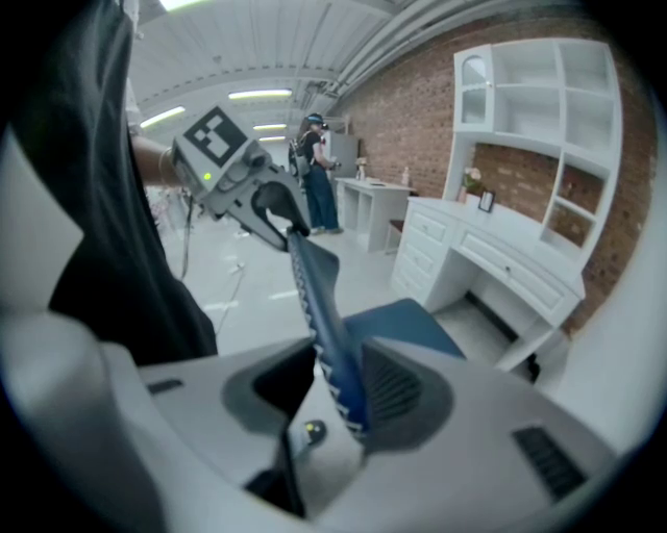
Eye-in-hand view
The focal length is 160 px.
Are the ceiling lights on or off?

The ceiling lights are on.

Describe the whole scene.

A gripper in the foreground holds a dark blue item with a pale zigzag edge, and another gripper device with a black-and-white square marker is close by. Behind them is a bright room with a shiny pale floor, a brick wall and white desks, one with a shelving hutch. A person wearing headgear stands in the background, and someone in dark clothing is close on the left.

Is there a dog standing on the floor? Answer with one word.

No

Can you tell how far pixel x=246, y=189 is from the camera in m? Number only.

0.16

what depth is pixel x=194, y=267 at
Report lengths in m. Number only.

1.47

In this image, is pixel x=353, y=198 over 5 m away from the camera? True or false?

False.

